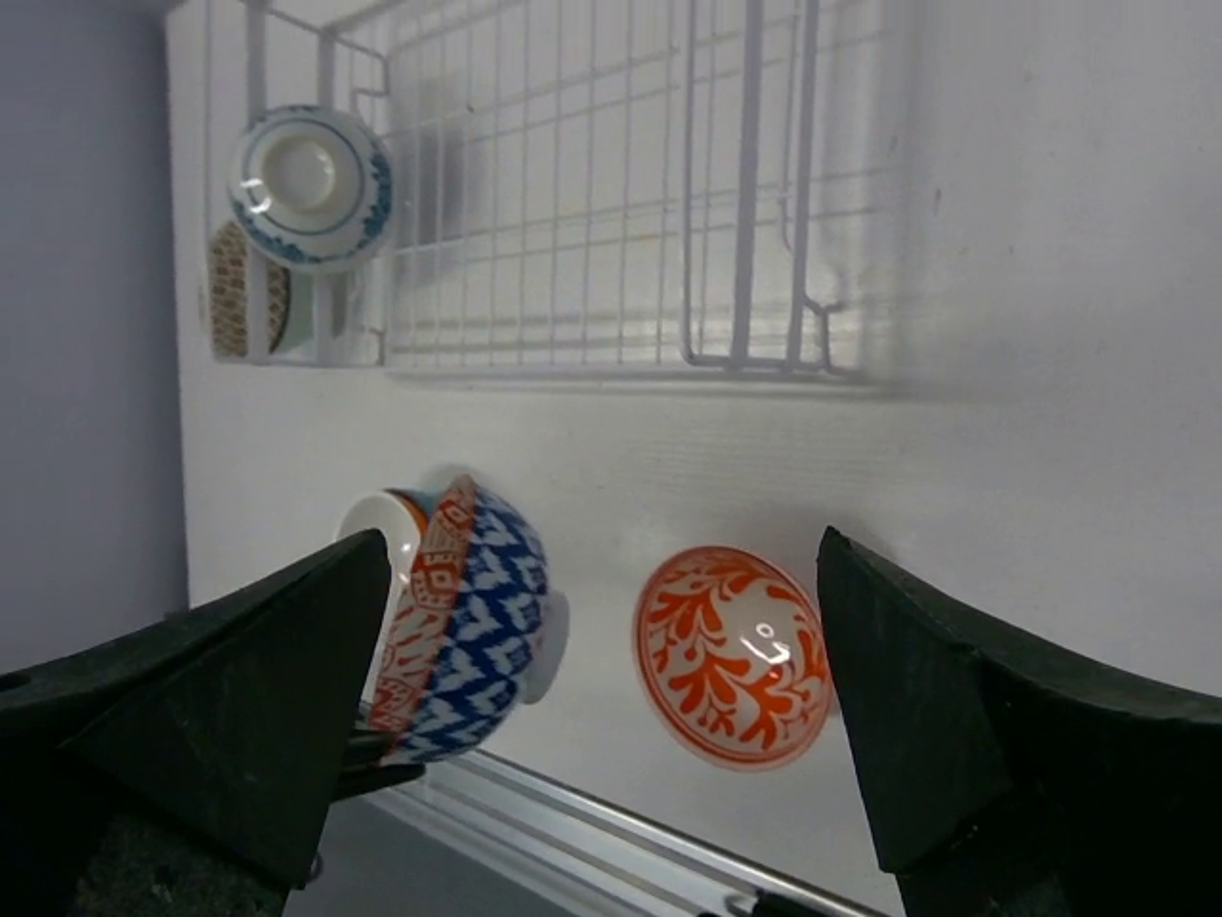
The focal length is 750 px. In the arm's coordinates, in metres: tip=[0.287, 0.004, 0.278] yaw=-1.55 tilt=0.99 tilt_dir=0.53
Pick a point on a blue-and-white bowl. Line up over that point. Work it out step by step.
Blue-and-white bowl: pixel (310, 182)
Where the gripper would land: (953, 467)
Error right in the picture ≈ -0.374 m
Error up in the picture ≈ 0.179 m
Picture right, in the arm's axes = (cos(yaw), sin(yaw)) = (cos(-1.55), sin(-1.55)) = (0.021, -1.000)
Picture up, in the arm's axes = (-sin(yaw), cos(yaw)) = (1.000, 0.021)
Move = error right × picture right + error up × picture up = -0.374 × (0.021, -1.000) + 0.179 × (1.000, 0.021) = (0.171, 0.378) m
Target = tip + move = (0.287, 0.004) + (0.171, 0.378) = (0.458, 0.382) m
Distance to move = √(0.171² + 0.378²) = 0.415 m
Already lined up (within 0.02 m)? 0.415 ≥ 0.02, so no
